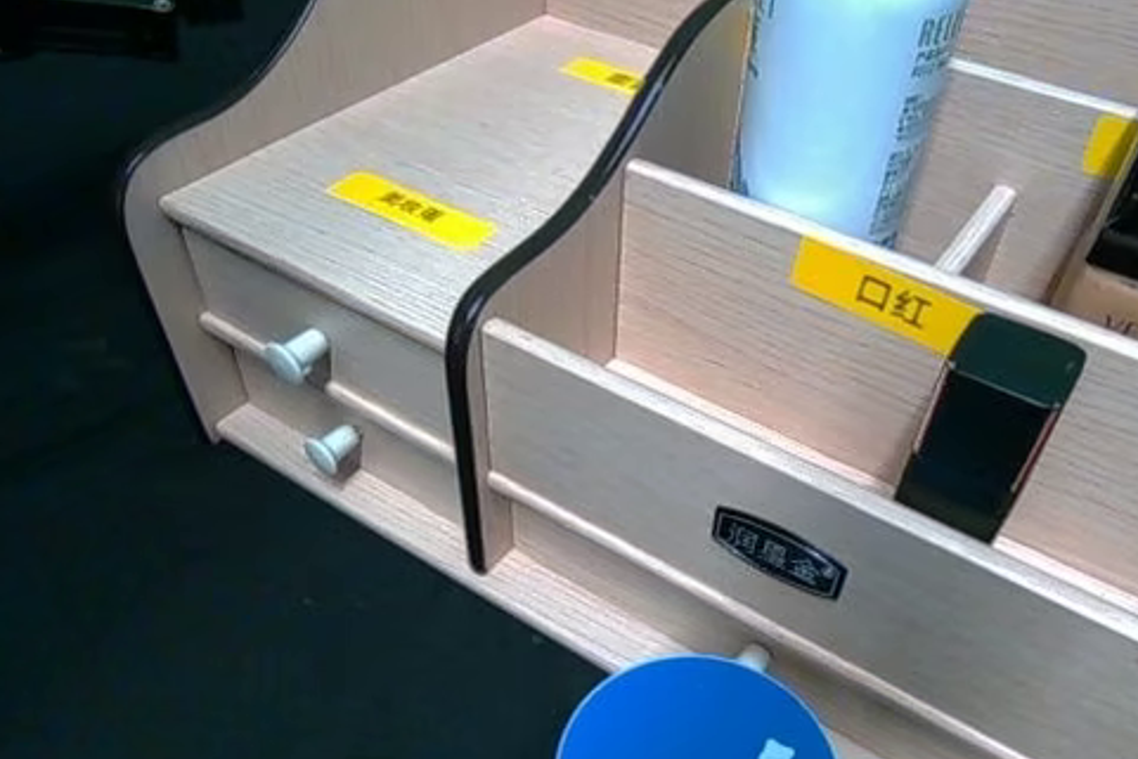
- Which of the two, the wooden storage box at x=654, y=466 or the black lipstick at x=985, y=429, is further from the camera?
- The wooden storage box.
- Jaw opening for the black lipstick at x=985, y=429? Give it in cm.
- 1.9 cm.
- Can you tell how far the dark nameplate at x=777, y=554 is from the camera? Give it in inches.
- 7.6 in.
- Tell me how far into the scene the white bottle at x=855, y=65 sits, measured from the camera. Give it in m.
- 0.189 m.
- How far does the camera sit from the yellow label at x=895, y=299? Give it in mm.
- 206 mm.
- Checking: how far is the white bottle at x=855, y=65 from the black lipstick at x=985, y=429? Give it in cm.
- 8.4 cm.
